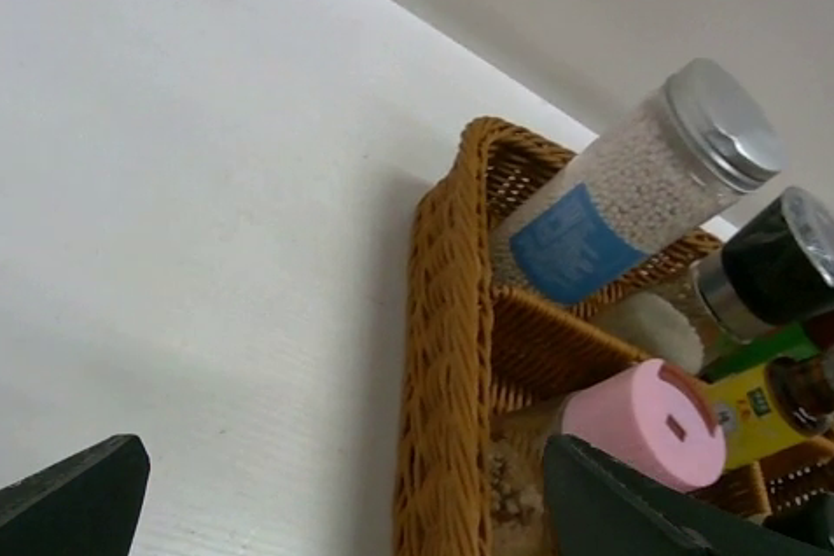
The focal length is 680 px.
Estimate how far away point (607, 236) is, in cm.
30.4
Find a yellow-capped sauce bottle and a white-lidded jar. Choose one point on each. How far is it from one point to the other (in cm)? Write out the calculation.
Yellow-capped sauce bottle: pixel (782, 401), depth ≈ 28.8 cm
White-lidded jar: pixel (696, 145), depth ≈ 26.4 cm
Offset across the image ≈ 11.2 cm
Depth offset = 28.8 - 26.4 = 2.4 cm
Straight-line distance = √(offset across the image² + depth offset²) = √(11.2² + 2.4²) = 11.5 cm
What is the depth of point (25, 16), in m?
0.315
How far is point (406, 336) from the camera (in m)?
0.344
